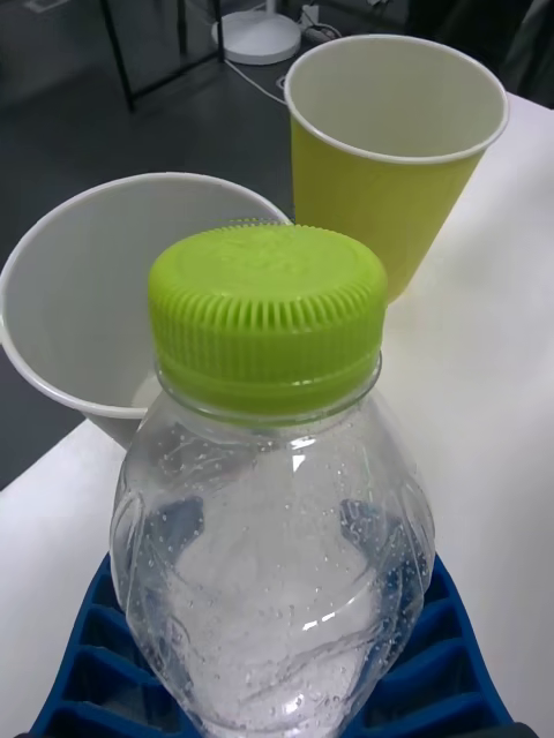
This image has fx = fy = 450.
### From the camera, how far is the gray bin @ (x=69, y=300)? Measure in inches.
approximately 14.4 inches

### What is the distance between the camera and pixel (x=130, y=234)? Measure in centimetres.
approximately 38.0 centimetres

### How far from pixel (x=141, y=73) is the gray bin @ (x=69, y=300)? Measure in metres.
approximately 2.258 metres

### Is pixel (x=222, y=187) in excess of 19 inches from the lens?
no

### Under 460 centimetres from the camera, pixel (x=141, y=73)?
yes

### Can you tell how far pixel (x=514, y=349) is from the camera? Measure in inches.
approximately 21.9 inches

